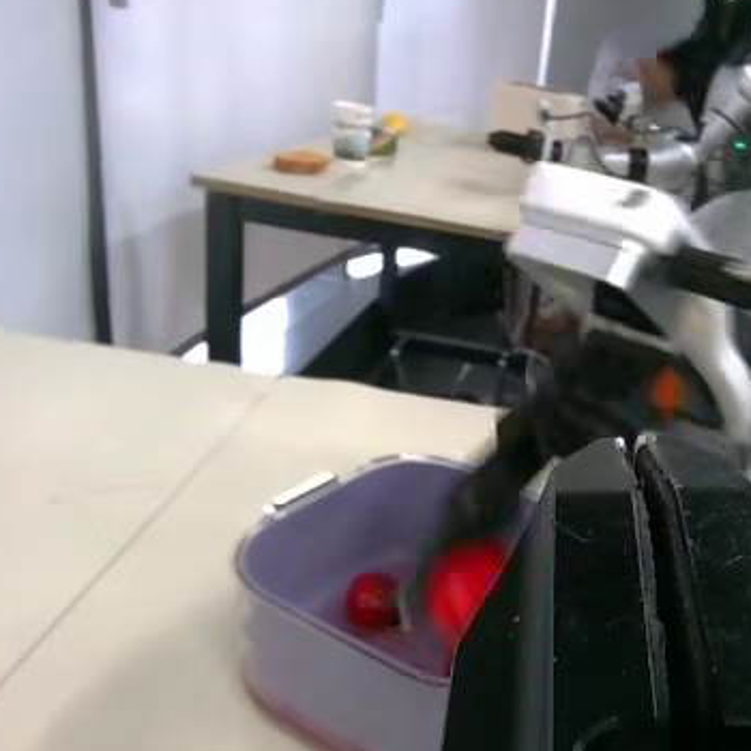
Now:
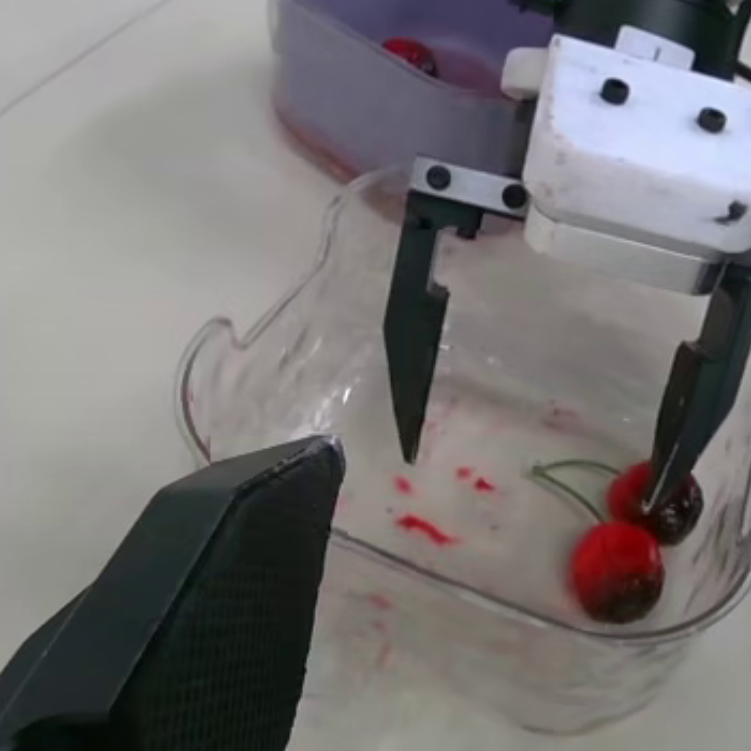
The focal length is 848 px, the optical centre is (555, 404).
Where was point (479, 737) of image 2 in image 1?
out of view
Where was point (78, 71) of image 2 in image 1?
[32, 665]
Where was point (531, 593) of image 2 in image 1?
out of view
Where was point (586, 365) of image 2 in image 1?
out of view
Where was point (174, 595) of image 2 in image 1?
on the gripper
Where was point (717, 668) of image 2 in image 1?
out of view
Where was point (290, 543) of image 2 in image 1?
on the gripper
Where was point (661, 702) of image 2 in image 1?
out of view
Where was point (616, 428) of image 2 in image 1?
out of view
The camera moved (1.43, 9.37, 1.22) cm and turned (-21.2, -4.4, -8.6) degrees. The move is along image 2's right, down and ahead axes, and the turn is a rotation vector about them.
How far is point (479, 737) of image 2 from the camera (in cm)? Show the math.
Same point in image 1: out of view, so can't triangulate
Depth ~ 21.9 cm
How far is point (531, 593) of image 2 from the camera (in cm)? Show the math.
Same point in image 1: out of view, so can't triangulate
Depth ~ 24.8 cm
